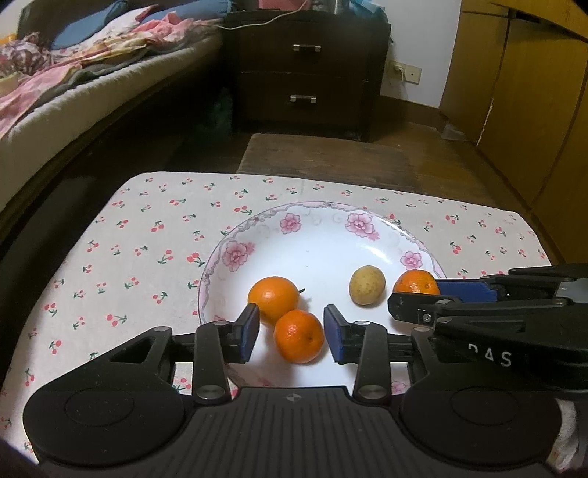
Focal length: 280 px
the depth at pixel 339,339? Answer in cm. That's 11.1 centimetres.
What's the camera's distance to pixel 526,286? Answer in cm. Roughly 12.1 centimetres.
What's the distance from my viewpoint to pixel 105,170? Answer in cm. Approximately 31.8 centimetres.
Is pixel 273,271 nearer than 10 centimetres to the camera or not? no
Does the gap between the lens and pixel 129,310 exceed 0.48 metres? no
